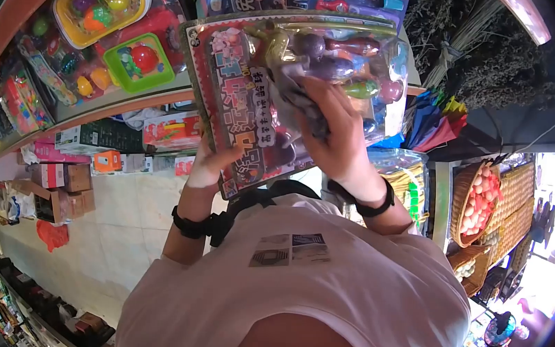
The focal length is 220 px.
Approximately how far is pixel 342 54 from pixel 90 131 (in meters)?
1.09

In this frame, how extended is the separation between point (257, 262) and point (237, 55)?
253 millimetres

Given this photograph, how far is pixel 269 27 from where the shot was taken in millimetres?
252

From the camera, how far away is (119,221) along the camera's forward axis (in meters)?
1.40

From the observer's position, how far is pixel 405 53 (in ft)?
1.05

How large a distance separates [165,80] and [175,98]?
0.09 meters

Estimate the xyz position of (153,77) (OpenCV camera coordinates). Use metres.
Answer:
(-0.230, -0.180, 0.324)

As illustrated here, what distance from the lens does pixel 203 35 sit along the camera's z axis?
0.22m

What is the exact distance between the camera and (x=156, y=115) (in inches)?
32.61

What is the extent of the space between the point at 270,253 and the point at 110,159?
111.5 centimetres

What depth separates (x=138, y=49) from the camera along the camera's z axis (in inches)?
10.98

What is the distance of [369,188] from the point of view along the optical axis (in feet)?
0.86

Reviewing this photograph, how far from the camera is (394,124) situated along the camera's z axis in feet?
1.32

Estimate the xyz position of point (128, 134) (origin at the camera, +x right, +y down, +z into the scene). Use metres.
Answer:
(-0.895, -0.228, 1.053)

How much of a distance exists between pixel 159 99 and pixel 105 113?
7.55 inches

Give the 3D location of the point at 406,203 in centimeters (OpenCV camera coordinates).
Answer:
(60.9, 14.4, 86.9)

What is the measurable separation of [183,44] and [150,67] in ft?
0.54

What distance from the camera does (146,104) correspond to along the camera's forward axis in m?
0.42
